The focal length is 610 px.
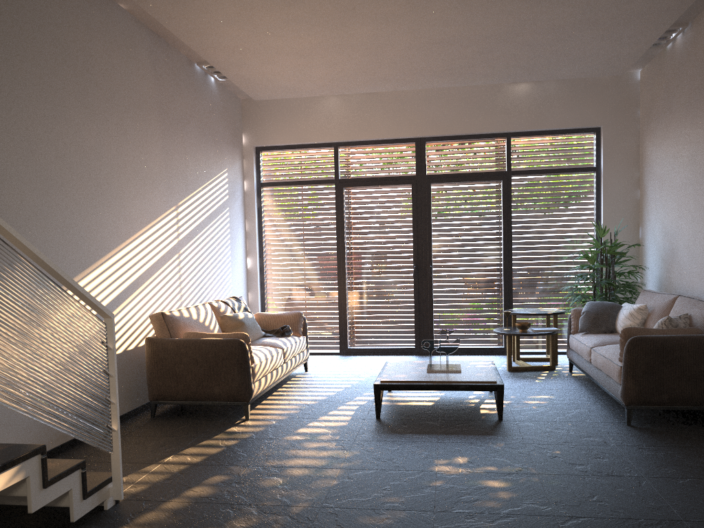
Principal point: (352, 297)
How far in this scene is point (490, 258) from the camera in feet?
26.6

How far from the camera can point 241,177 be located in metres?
8.28

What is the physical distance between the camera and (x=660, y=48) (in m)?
6.60

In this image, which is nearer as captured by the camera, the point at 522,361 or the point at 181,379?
the point at 181,379

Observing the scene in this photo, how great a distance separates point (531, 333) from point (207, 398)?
3.65 metres

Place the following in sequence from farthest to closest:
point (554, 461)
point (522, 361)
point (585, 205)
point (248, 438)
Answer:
point (585, 205), point (522, 361), point (248, 438), point (554, 461)

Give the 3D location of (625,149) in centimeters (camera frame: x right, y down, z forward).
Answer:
(342, -185, 761)

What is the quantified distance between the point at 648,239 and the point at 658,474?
4.47 meters

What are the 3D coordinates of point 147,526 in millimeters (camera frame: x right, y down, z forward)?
(-1032, 1154, 3071)

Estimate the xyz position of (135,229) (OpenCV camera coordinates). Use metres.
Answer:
(-1.93, -0.60, 5.43)

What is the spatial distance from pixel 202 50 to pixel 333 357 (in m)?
4.15

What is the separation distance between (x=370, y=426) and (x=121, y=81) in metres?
3.60

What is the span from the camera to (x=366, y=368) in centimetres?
737

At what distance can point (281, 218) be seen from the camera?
852cm

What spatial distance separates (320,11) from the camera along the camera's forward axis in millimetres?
5152

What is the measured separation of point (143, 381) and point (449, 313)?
425cm

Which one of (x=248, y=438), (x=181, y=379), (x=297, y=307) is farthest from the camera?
(x=297, y=307)

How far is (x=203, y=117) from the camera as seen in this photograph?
699 cm

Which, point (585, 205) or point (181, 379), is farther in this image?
point (585, 205)

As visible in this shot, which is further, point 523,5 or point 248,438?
point 523,5

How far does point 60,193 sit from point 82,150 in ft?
1.53

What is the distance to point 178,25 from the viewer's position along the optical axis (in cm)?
537

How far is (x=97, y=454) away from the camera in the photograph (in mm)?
4261
